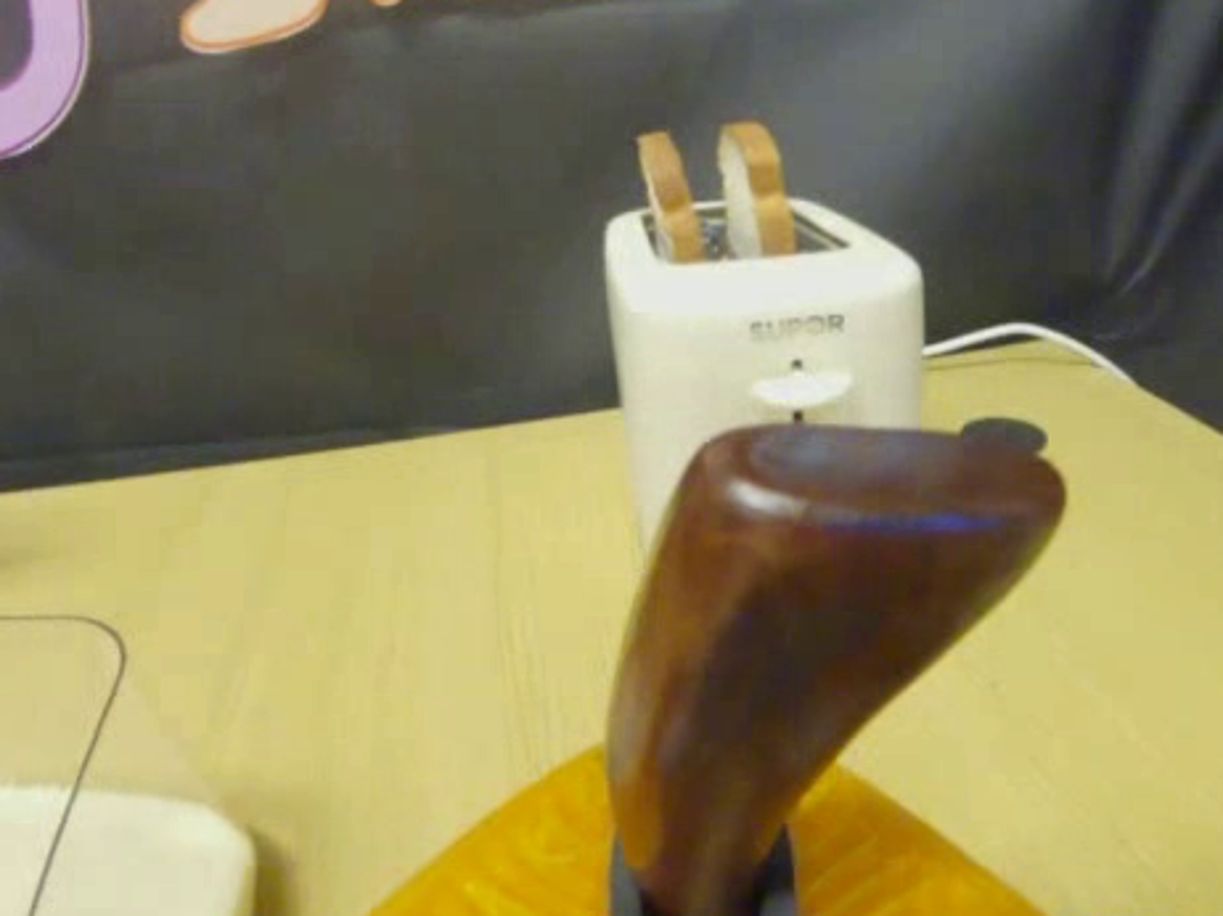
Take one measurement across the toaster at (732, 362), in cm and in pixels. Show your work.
True size ≈ 11.5 cm
Edges: (619, 378), (923, 336)
Apparent size = √((923 - 619)² + (378 - 336)²) = 307 px
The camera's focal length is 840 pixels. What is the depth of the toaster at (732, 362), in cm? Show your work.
Distance from the camera = focal length × true size / apparent size = 840 × 11.5 / 307 = 31.5 cm
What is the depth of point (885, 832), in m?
0.103
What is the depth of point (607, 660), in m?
0.333
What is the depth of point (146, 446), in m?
0.603
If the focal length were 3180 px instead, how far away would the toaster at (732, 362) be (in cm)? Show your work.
Distance from the camera = focal length × true size / apparent size = 3180 × 11.5 / 307 = 119.1 cm
